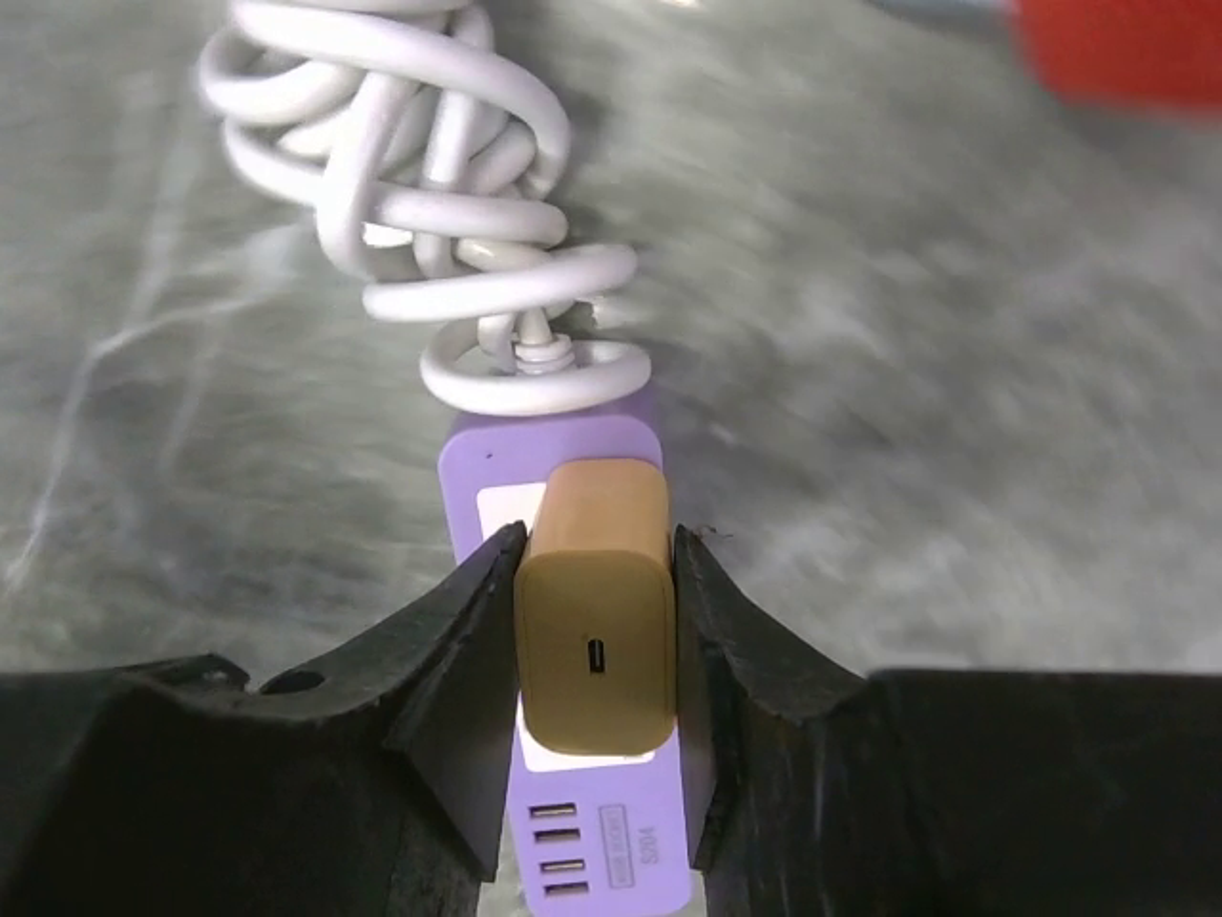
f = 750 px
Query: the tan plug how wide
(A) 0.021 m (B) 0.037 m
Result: A
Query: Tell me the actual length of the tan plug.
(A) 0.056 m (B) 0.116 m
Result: A
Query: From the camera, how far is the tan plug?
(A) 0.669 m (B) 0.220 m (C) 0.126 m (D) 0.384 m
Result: C
